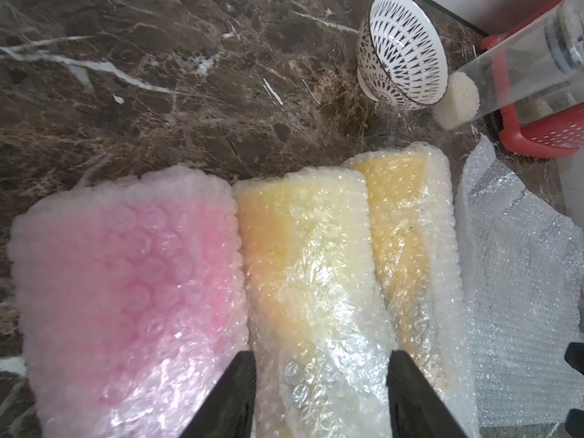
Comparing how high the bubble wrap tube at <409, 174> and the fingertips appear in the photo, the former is higher.
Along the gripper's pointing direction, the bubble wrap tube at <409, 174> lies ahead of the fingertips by 0.139 m.
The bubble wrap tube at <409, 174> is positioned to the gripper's right.
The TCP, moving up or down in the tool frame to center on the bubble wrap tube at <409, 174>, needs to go 0.009 m up.
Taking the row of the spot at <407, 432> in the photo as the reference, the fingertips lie above it.
